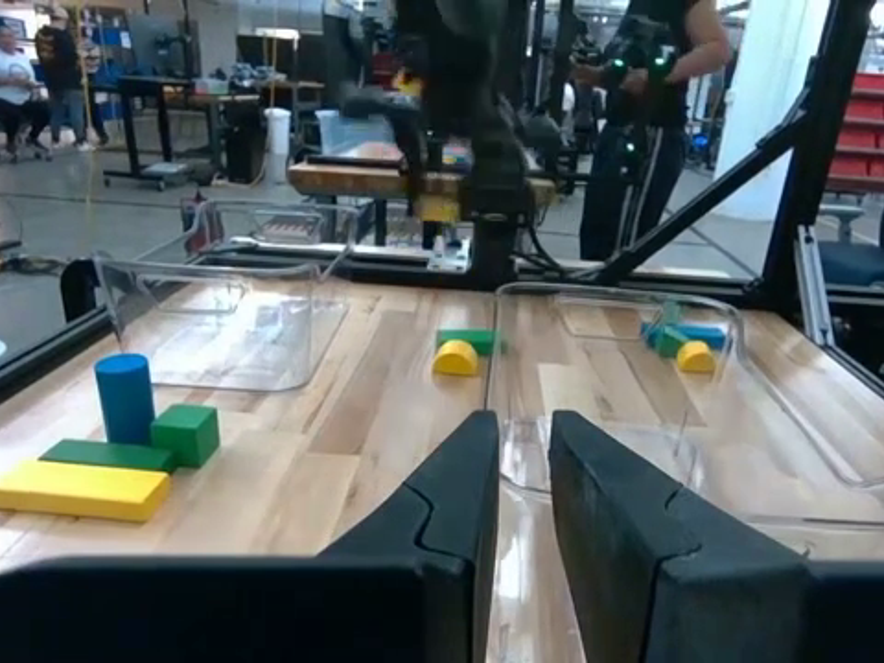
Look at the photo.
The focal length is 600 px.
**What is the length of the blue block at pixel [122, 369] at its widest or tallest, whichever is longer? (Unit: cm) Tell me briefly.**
About 5.7 cm, I think.

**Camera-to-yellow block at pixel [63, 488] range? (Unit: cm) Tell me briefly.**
32.9 cm from the camera.

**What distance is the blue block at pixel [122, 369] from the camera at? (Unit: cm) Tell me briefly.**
Estimated at 36.7 cm.

